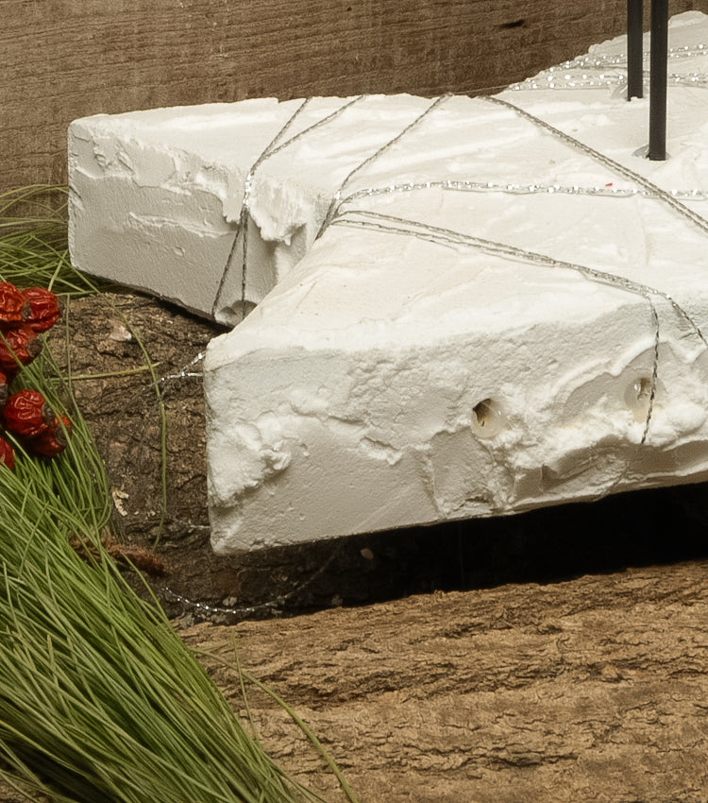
est. length of the drilled hole in white block at pixel (638,397): 1.0 cm
